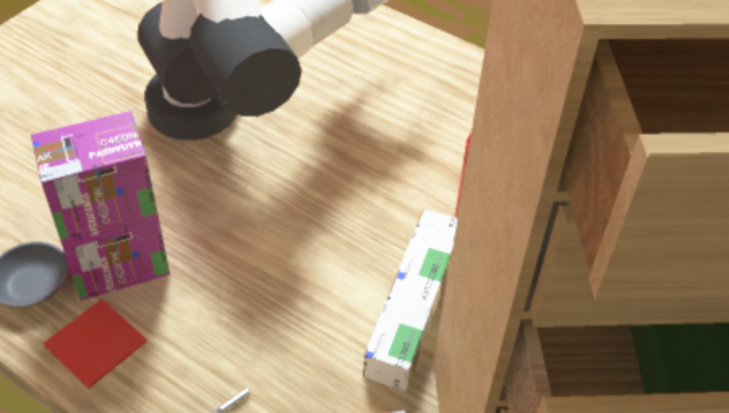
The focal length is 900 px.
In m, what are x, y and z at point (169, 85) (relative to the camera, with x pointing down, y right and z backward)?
(-0.133, -0.212, -0.974)

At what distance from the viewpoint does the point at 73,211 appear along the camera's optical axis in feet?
2.639

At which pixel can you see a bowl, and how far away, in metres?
[28, 274], 0.912 metres

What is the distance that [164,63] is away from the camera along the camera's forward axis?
37.88 inches

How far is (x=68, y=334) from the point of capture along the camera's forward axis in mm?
868

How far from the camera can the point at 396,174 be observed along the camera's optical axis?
1.023 m

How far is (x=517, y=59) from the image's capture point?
485 millimetres

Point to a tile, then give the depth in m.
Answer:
[94, 342], 0.863 m

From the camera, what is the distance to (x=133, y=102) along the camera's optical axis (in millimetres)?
1086

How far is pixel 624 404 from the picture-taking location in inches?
19.63

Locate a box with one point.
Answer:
(410, 303)

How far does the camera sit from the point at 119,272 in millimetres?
889
